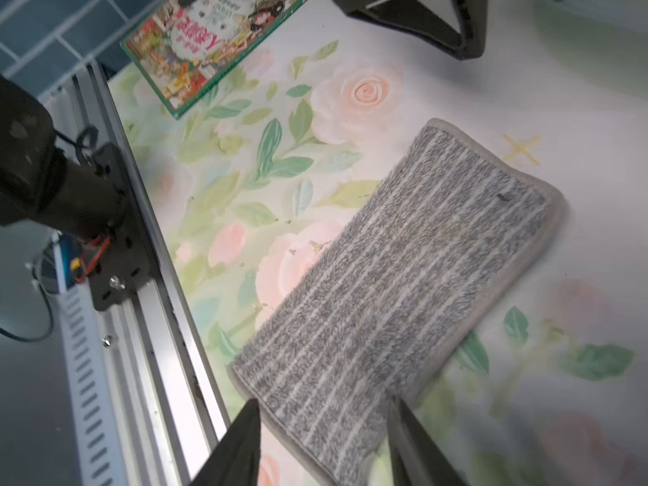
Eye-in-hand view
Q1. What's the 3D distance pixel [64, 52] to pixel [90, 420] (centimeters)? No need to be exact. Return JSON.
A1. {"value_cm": 48}

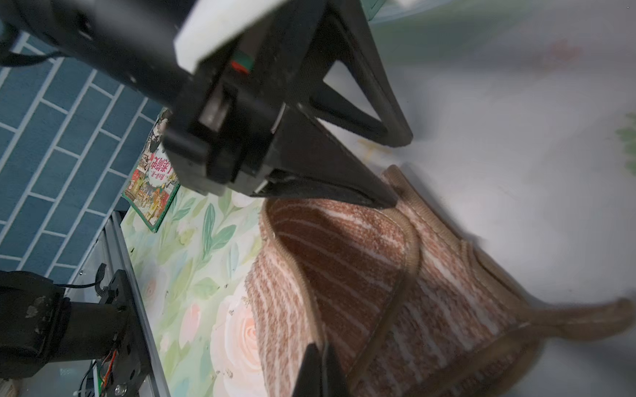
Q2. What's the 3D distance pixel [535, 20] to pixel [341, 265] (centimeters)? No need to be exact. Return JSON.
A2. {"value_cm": 19}

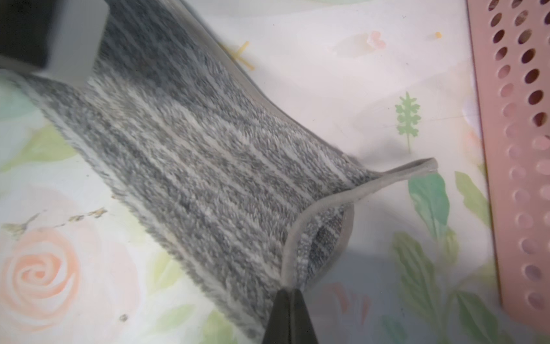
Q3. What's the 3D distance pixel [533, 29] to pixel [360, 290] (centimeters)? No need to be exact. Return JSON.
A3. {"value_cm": 21}

